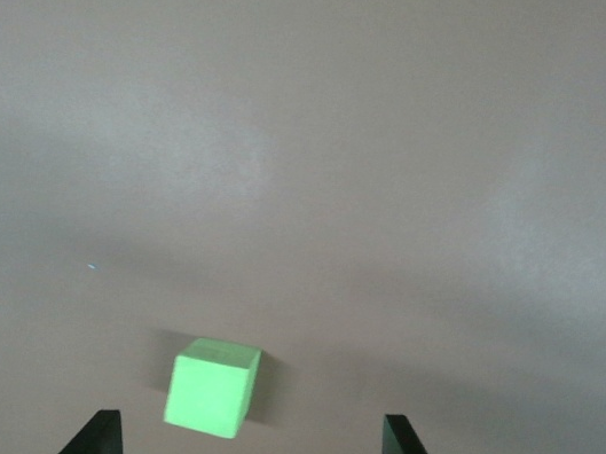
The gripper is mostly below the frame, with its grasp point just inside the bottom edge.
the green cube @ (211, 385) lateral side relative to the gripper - Left
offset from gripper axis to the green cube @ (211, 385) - Left: 5 cm; down: 5 cm
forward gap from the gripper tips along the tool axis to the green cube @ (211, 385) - 19 cm
